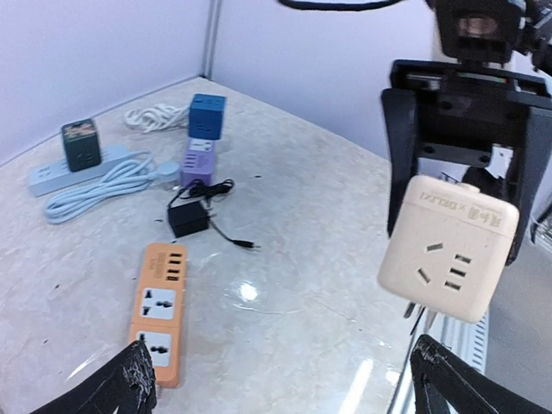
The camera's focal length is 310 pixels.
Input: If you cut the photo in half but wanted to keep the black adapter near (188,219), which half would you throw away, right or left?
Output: right
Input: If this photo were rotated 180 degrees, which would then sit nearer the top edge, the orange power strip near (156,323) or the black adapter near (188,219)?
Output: the orange power strip
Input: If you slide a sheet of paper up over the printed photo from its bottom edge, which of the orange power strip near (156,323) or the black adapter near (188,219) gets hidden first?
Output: the orange power strip
